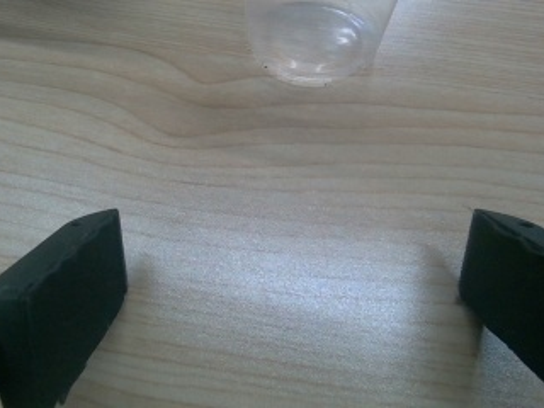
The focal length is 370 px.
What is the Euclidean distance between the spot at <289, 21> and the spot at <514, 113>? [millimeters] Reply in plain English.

The Euclidean distance from the spot at <289, 21> to the spot at <514, 113> measures 89 mm.

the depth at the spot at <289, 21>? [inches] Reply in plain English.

The spot at <289, 21> sits 5.8 in from the camera.

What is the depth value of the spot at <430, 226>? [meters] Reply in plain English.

The spot at <430, 226> is at a depth of 0.109 m.

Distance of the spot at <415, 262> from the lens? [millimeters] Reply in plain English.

Seen from the camera, the spot at <415, 262> lies at a depth of 104 mm.

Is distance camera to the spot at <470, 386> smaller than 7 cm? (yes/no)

no

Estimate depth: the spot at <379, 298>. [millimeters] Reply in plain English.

Measured from the camera, the spot at <379, 298> is 100 mm away.

